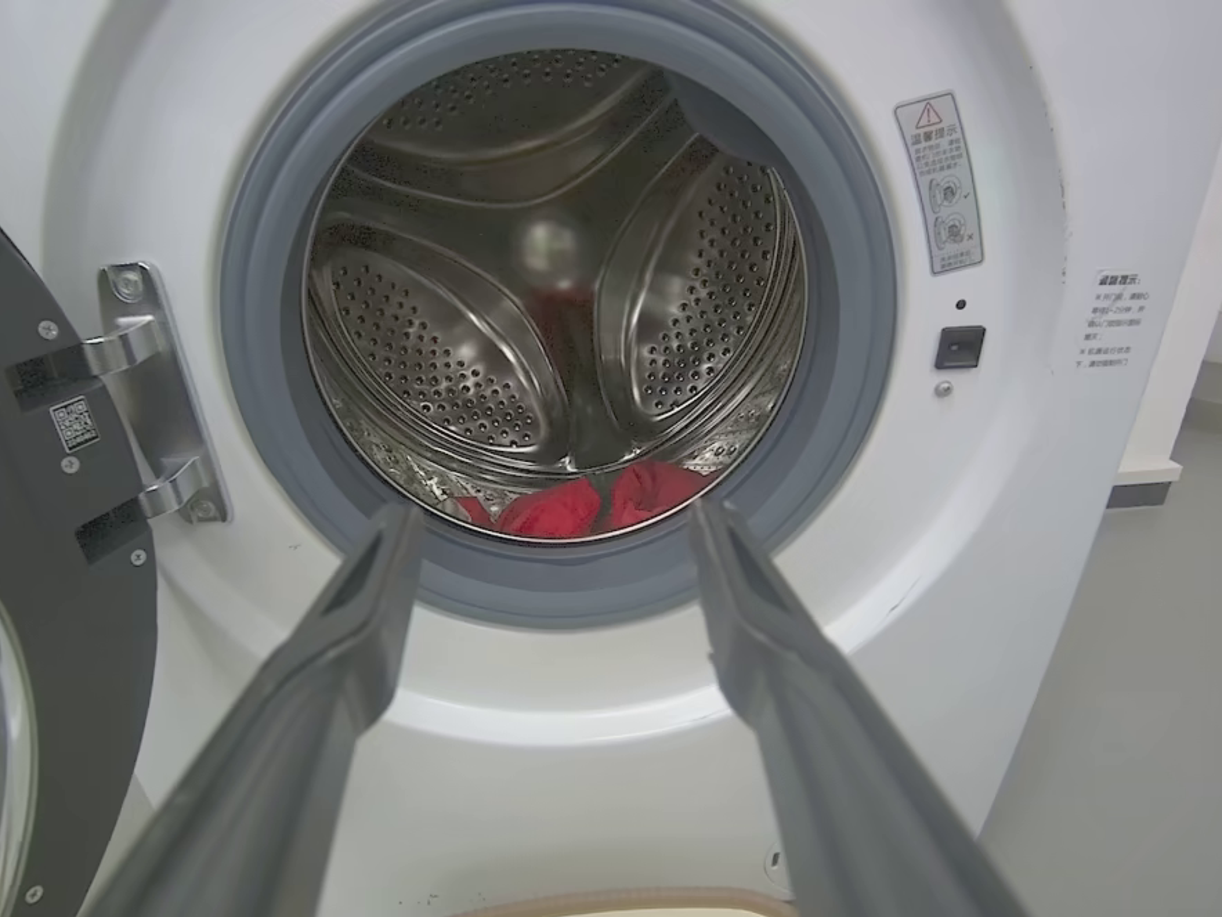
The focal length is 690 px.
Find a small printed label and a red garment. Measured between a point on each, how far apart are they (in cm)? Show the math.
Small printed label: pixel (928, 119), depth ≈ 30.5 cm
Red garment: pixel (553, 513), depth ≈ 54.1 cm
Offset across the image ≈ 25.9 cm
Depth offset = 54.1 - 30.5 = 23.6 cm
Distance = sqrt(offset across the image^2 + depth offset^2) = sqrt(25.9^2 + 23.6^2) = 35.0 cm
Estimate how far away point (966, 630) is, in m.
0.420
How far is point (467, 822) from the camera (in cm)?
49.4
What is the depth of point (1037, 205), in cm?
31.3
